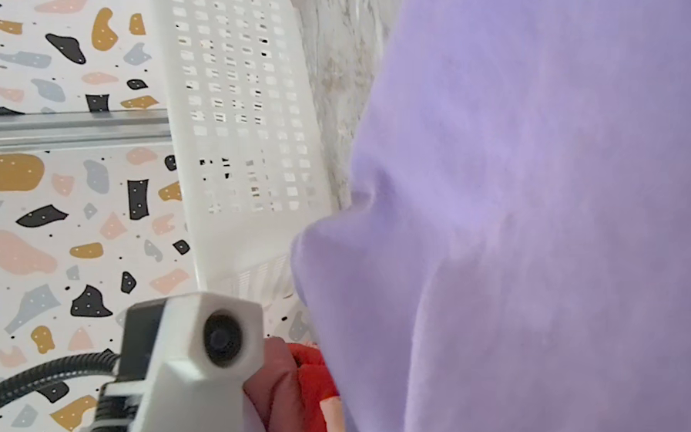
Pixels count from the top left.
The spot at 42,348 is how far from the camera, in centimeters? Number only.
72.2
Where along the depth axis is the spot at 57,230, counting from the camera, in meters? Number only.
0.764
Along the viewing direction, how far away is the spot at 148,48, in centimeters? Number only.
69.0
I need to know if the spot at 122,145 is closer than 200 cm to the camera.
yes
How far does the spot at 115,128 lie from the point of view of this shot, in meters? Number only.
0.791
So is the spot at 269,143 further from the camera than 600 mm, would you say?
no
